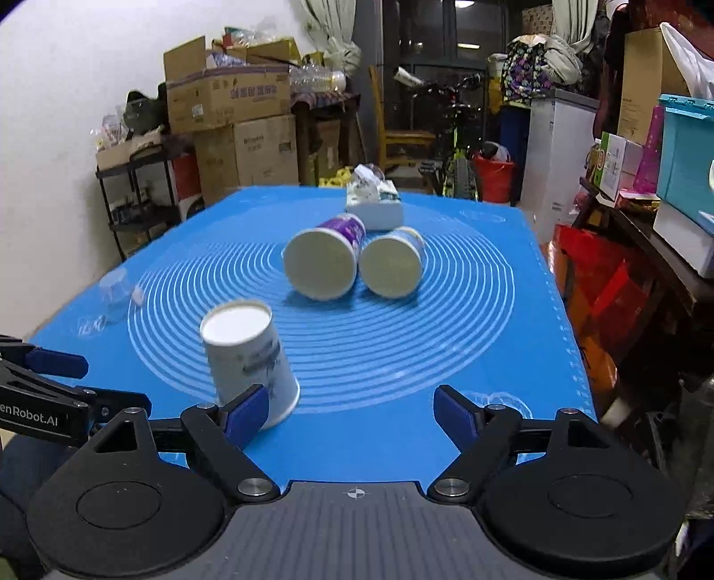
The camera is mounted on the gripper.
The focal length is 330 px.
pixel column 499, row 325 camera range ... 330 mm
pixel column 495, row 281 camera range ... 398 mm
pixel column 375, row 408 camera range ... 252 mm
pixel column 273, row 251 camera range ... 473 mm
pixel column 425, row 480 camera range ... 201 mm
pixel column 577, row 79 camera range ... 1212 mm
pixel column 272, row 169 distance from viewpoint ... 1260 mm
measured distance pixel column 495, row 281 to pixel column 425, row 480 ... 282 mm
